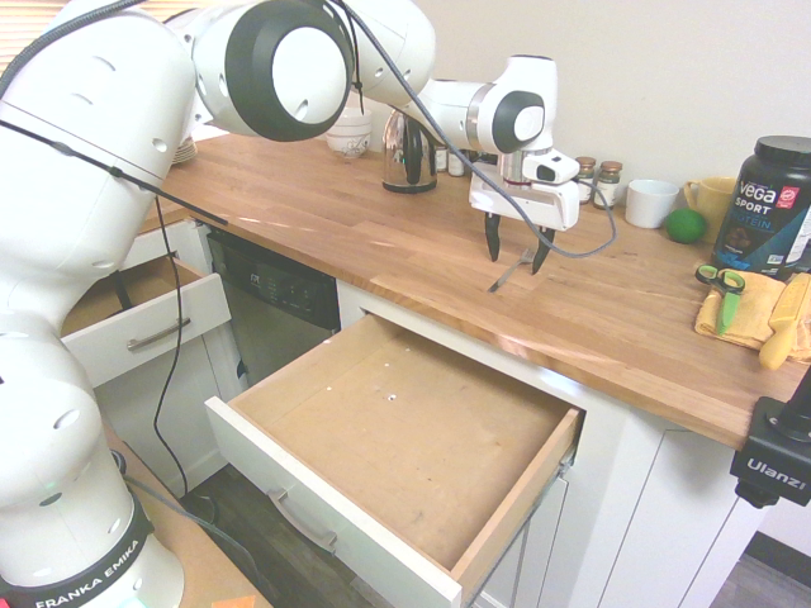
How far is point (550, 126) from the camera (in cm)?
75.7
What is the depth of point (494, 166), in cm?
85.1
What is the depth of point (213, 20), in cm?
38.2
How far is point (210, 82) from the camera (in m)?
0.390
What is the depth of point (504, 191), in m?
0.843
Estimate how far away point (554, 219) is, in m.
0.795
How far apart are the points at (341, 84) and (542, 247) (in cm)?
53.1
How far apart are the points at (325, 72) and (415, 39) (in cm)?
16.5
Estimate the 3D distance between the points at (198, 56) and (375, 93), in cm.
19.4
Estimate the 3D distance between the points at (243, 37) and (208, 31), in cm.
5.0
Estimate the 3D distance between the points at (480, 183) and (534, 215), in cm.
11.6
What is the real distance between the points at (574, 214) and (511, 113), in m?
0.207
